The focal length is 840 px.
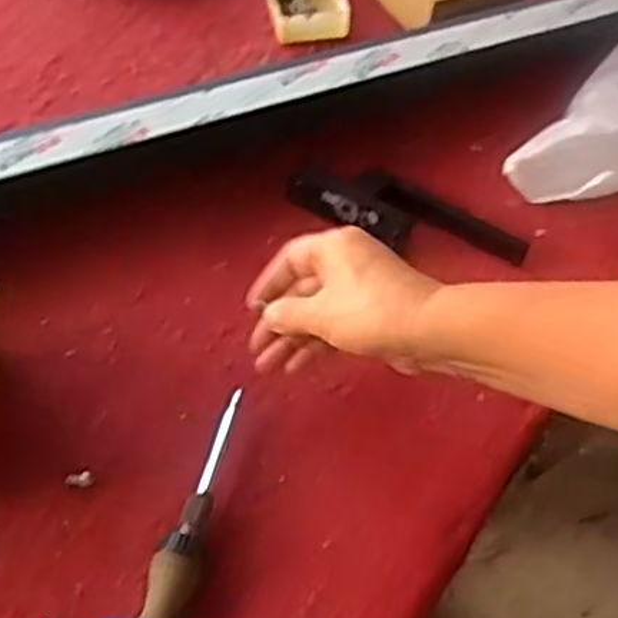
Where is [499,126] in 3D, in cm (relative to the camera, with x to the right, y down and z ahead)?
(15.8, -14.9, 69.4)

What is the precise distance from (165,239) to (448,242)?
0.209 m

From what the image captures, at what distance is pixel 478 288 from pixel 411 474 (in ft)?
0.469

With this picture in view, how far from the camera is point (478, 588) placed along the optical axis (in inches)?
50.88

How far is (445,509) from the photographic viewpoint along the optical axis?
49.7 cm

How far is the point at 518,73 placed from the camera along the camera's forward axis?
70.0cm

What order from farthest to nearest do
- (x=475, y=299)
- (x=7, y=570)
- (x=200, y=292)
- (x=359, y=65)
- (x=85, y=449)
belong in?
(x=359, y=65) → (x=200, y=292) → (x=85, y=449) → (x=7, y=570) → (x=475, y=299)

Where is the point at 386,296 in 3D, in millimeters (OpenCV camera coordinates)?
(41, -6, 441)

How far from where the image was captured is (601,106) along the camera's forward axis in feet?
2.287

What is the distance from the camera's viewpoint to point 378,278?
451 mm

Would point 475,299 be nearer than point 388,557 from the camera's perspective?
Yes

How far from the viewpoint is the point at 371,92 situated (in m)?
0.665

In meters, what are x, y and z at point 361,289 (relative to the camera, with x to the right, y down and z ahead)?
(0.028, -0.010, 0.449)

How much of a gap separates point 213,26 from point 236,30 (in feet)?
0.072

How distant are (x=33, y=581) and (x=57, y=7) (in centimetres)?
54.3

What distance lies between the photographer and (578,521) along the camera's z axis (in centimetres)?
132.7

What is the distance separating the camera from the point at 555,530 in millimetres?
1327

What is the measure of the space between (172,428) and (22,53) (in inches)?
16.01

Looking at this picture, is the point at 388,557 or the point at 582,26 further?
the point at 582,26

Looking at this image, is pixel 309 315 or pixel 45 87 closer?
pixel 309 315

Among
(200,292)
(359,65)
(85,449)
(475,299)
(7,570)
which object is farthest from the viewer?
(359,65)

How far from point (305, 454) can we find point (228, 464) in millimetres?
49

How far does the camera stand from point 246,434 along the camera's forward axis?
52.6 centimetres
